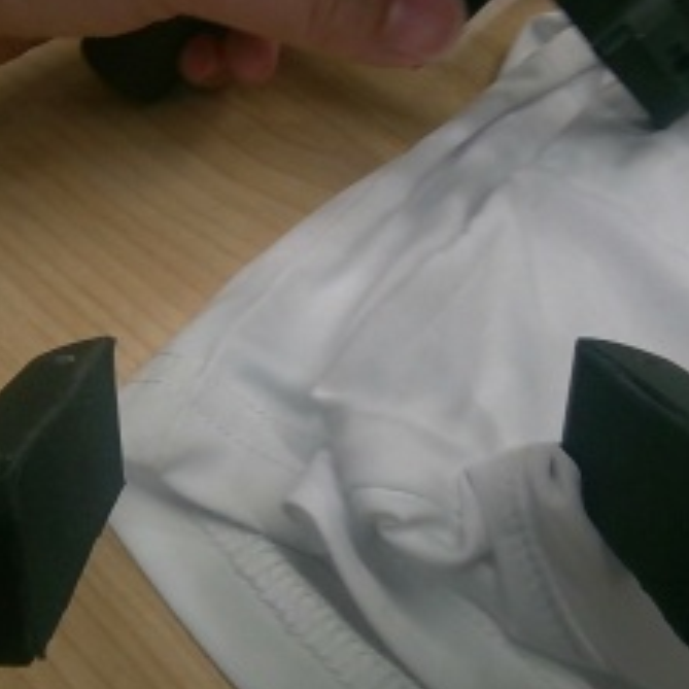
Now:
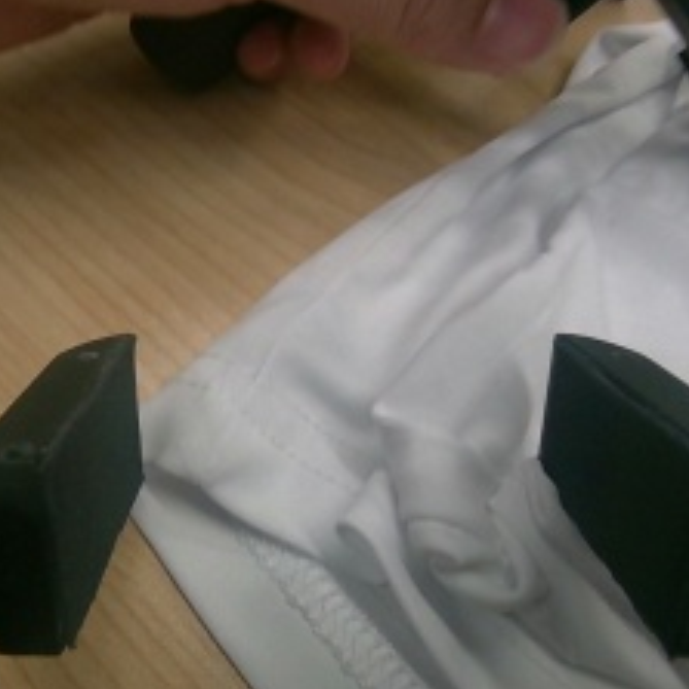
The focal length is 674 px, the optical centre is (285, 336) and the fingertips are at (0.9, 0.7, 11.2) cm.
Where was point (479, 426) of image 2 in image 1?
[413, 398]
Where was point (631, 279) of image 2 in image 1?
[552, 254]
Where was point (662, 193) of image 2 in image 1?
[585, 170]
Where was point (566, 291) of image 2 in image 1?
[489, 268]
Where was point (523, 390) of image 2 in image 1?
[450, 362]
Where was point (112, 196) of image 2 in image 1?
[69, 204]
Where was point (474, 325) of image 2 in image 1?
[400, 306]
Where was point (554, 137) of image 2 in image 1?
[488, 125]
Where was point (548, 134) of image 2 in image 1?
[483, 123]
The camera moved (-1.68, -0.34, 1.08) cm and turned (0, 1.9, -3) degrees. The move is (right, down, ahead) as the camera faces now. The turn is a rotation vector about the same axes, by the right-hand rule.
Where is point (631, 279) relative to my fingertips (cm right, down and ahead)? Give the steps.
Same point in image 1: (552, 254)
Lens distortion: small
Corrected for the turn = (552, 254) rotated by (0, -1.9, 3) degrees = (530, 268)
Parallax in x = 530 - 631 = -101 px
Pixels from centre = 530 - 285 = 245 px
Depth = (focal length × move right - pixels from centre × move ahead) / parallax = (674 × (-1.68) - 245 × 1.08) / (-101) = (-1132.32 - 264.6) / (-101) = -1396.92 / (-101) = 13.8 cm
Right of the camera = (x - centre x) × depth / focal length = (631 - 285) × 13.8 / 674 = 7.1 cm
Down from the camera = (y - centre y) × depth / focal length = (279 - 336) × 13.8 / 674 = -1.2 cm
From the fingertips = (right, down, depth) - fingertips = (7.1, -1.2, 13.8) - (0.9, 0.7, 11.2) = (6.2, -1.9, 2.6) cm
Is that point where the fingertips would close? no
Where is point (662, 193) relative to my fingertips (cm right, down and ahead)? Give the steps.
Same point in image 1: (585, 170)
Lens distortion: small
Corrected for the turn = (585, 170) rotated by (0, -1.9, 3) degrees = (567, 187)
Parallax in x = 567 - 662 = -95 px
Pixels from centre = 567 - 285 = 282 px
Depth = (focal length × move right - pixels from centre × move ahead) / parallax = (674 × (-1.68) - 282 × 1.08) / (-95) = (-1132.32 - 304.56) / (-95) = -1436.88 / (-95) = 15.1 cm
Right of the camera = (x - centre x) × depth / focal length = (662 - 285) × 15.1 / 674 = 8.4 cm
Down from the camera = (y - centre y) × depth / focal length = (193 - 336) × 15.1 / 674 = -3.2 cm
From the fingertips = (right, down, depth) - fingertips = (8.4, -3.2, 15.1) - (0.9, 0.7, 11.2) = (7.5, -3.9, 3.9) cm
Is that point where the fingertips would close? no
